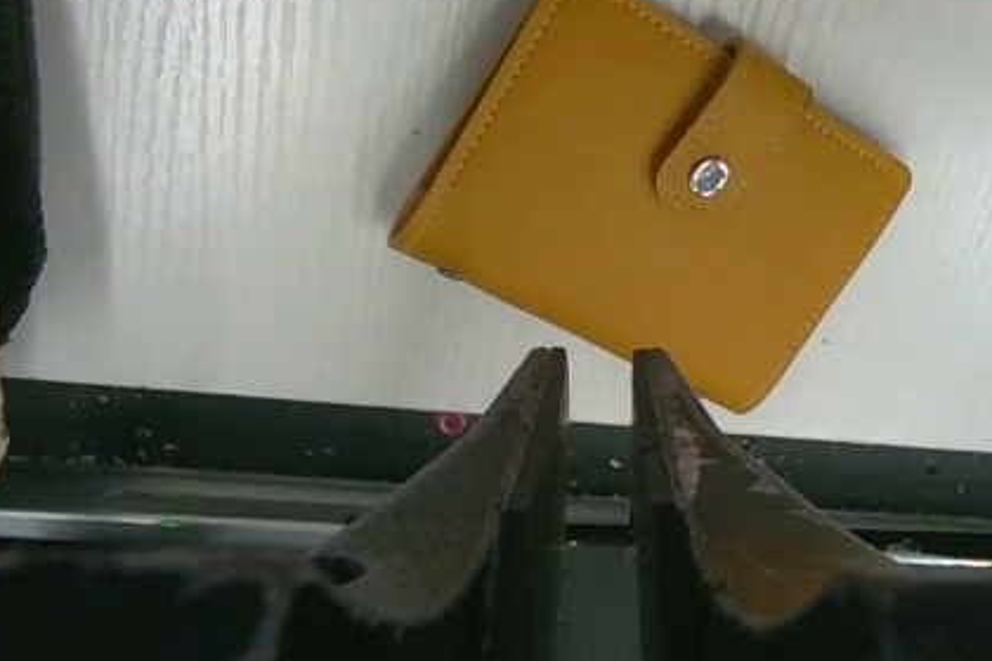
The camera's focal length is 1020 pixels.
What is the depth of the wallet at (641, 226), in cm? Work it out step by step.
True size ≈ 7.8 cm
Edge pixels: (586, 338), (733, 44)
Size in the image = sqrt((733 - 586)^2 + (338 - 44)^2) = 329 px
Distance from the camera = focal length * true size / size in the image = 1020 * 7.8 / 329 = 24.2 cm
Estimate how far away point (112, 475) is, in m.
0.268
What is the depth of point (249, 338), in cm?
25.1
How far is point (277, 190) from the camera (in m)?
0.235
